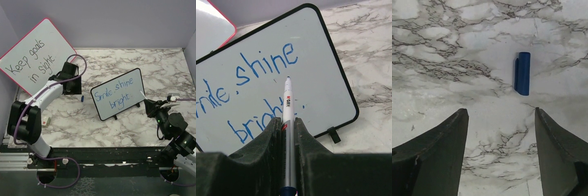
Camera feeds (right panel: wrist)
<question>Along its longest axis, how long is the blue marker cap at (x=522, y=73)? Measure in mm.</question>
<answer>41 mm</answer>
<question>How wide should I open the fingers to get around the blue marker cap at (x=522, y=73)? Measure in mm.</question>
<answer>15 mm</answer>
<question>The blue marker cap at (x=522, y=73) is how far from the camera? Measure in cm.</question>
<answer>20.3 cm</answer>
